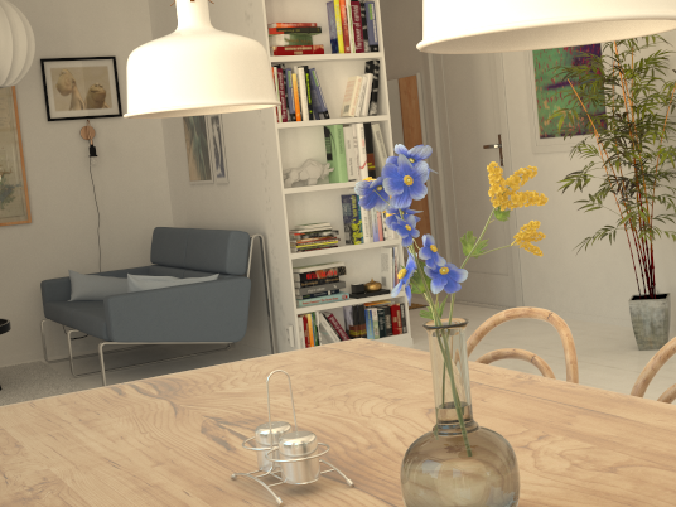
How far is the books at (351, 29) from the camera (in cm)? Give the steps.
Edge pixels: (347, 0), (354, 52)
Actual size ~ 30.5 cm
Size in pixels = sqrt((354 - 347)**2 + (52 - 0)**2) = 52 px
Focal length ~ 1120 px
Distance = focal length * actual size / size in pixels = 1120 * 30.5 / 52 = 656.9 cm
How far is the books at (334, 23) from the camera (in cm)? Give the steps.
Edge pixels: (332, 0), (338, 53)
Actual size ~ 30.1 cm
Size in pixels = sqrt((338 - 332)**2 + (53 - 0)**2) = 53 px
Distance = focal length * actual size / size in pixels = 1120 * 30.1 / 53 = 636.1 cm
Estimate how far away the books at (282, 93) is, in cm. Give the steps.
Edge pixels: (278, 64), (285, 122)
Actual size ~ 32.1 cm
Size in pixels = sqrt((285 - 278)**2 + (122 - 64)**2) = 58 px
Distance = focal length * actual size / size in pixels = 1120 * 32.1 / 58 = 619.9 cm
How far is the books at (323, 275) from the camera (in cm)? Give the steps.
Edge pixels: (294, 279), (346, 272)
Actual size ~ 29.2 cm
Size in pixels = sqrt((346 - 294)**2 + (279 - 272)**2) = 52 px
Distance = focal length * actual size / size in pixels = 1120 * 29.2 / 52 = 628.9 cm
